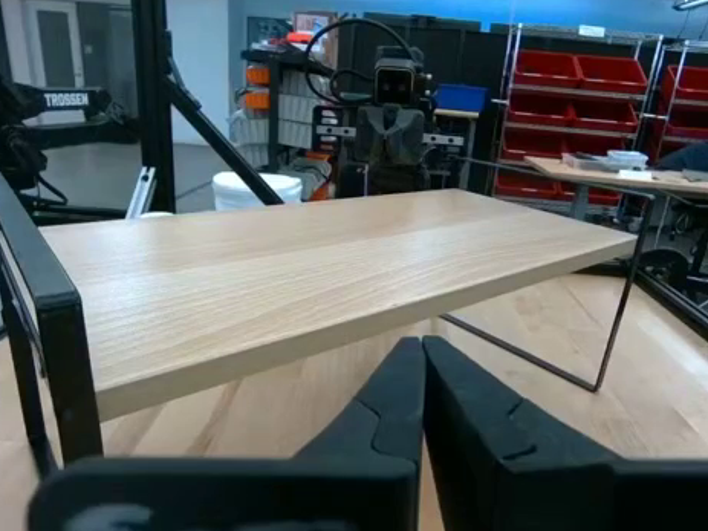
Input: Judging from the image, how far is the surface at column 196, row 390 from the surface at column 309, row 242? No need to be exact. Tell me briefly.
Output: Close to 15 centimetres.
Input: What distance is the surface at column 196, row 390 from the camera at? No need to be exact. Answer in a sentence.
Output: That's 17 centimetres.
Input: quick q: the surface at column 242, row 31 under 670 centimetres from the cam? (Y/N)
Output: Y
Input: Which is the more distant of the surface at column 597, row 43 and the surface at column 309, row 242? Answer in a sentence.
Output: The surface at column 597, row 43 is farther.
Input: Pick the nearer of the surface at column 90, row 387 and the surface at column 265, row 19. Answer in a sentence.
Output: The surface at column 90, row 387 is closer.
Input: How far back from the lens is the surface at column 591, row 37? No need to be exact. Tell me briefly.
Output: 418 centimetres from the camera.
Input: How far are the surface at column 591, row 37 and the surface at column 242, row 31 from each other? No need to be exact. Answer in a sentence.
Output: It's about 317 centimetres.
